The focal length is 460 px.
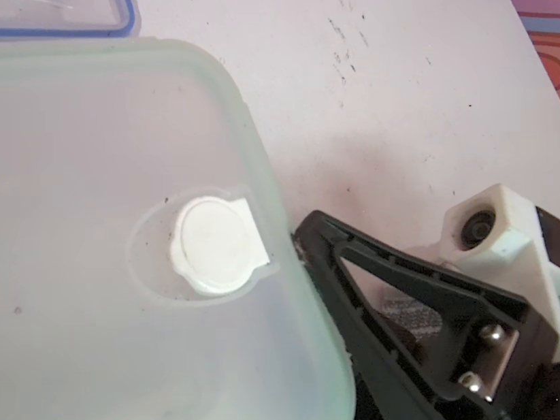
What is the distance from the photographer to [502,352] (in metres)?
0.17

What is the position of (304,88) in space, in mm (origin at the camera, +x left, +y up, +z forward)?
(-12, 73, 313)

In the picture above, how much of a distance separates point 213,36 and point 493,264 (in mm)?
186

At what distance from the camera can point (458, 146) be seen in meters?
0.40

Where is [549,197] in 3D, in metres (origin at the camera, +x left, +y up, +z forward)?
(-0.224, 0.007, 0.463)

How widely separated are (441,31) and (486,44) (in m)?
0.07

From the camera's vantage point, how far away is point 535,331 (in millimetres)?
175

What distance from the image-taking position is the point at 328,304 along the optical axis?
0.17 metres

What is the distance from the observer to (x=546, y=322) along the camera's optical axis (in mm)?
181

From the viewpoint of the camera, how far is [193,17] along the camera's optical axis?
0.27 meters

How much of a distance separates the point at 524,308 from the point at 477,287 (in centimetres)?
1.6

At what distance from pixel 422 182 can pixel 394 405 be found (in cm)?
22.4

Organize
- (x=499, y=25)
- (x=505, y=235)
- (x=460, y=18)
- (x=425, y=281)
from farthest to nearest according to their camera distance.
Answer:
(x=499, y=25)
(x=460, y=18)
(x=505, y=235)
(x=425, y=281)

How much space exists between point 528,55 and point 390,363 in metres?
0.48

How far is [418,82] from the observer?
0.40 m

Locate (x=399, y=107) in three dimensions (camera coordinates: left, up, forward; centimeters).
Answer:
(-8.2, 6.9, 37.3)

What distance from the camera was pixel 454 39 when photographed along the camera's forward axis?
465 mm

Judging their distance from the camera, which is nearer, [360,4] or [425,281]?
[425,281]

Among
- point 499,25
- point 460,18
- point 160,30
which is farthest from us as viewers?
point 499,25

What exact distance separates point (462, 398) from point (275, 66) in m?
0.21

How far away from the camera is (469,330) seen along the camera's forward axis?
0.577ft

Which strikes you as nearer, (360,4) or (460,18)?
(360,4)

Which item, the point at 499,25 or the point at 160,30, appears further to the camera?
the point at 499,25
